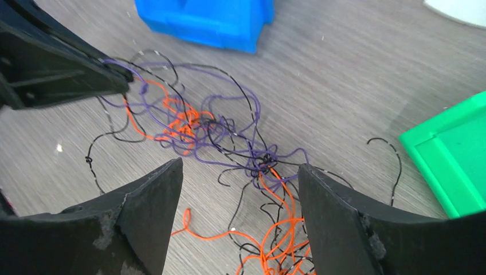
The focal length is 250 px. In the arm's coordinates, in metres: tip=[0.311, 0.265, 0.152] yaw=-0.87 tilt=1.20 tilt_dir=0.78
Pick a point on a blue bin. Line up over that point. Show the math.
Blue bin: pixel (216, 23)
Going straight down, the gripper lands at: (267, 190)
Gap right in the picture ≈ -0.044 m
Gap up in the picture ≈ 0.179 m
Picture right, in the arm's axes = (cos(yaw), sin(yaw)) = (cos(-0.87), sin(-0.87)) = (0.645, -0.764)
Picture up, in the arm's axes = (-sin(yaw), cos(yaw)) = (0.764, 0.645)
Move = gap right · picture right + gap up · picture up = -0.044 · (0.645, -0.764) + 0.179 · (0.764, 0.645) = (0.108, 0.149) m
Goal = tip + move = (0.311, 0.265) + (0.108, 0.149) = (0.419, 0.414) m
Length of the move = √(0.108² + 0.149²) = 0.184 m
Lined up before moving (within 0.02 m)? 0.184 ≥ 0.02, so no
